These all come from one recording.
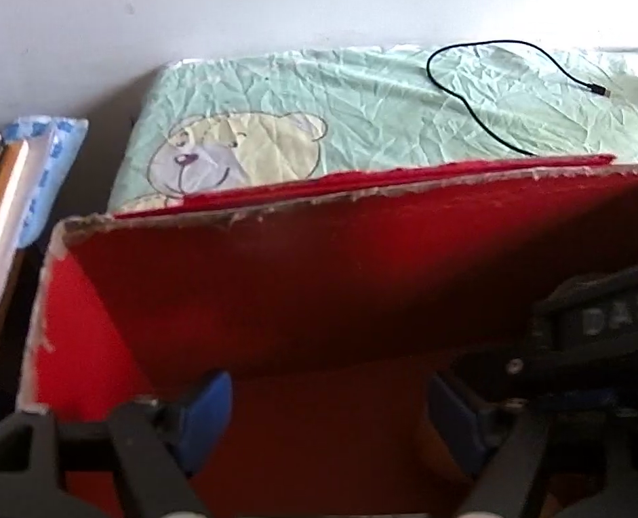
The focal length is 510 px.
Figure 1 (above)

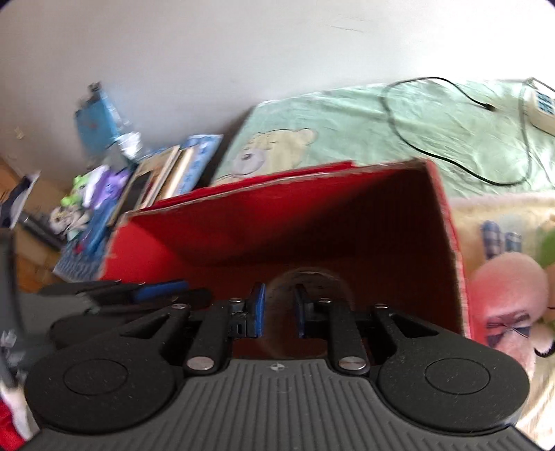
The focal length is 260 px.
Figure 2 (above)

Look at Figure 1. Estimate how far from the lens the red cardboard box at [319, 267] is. The depth is 21.5 cm.
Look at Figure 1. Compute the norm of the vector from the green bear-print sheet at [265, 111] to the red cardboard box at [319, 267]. Roughly 29.6 cm.
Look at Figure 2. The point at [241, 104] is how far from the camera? 58.3 cm from the camera.
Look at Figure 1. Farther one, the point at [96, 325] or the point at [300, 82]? I think the point at [300, 82].
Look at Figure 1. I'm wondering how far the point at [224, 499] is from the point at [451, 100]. About 41.3 cm apart.
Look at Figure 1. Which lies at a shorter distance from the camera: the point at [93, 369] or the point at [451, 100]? The nearer one is the point at [93, 369].
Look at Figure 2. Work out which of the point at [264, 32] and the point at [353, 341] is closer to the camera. That would be the point at [353, 341].
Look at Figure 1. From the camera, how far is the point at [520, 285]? That's 24.9 cm.
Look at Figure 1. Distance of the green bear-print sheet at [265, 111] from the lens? Its depth is about 46.8 cm.
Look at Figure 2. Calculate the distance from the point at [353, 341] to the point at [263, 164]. It's about 38.0 cm.
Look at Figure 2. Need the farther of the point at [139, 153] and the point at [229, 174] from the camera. The point at [139, 153] is the more distant one.
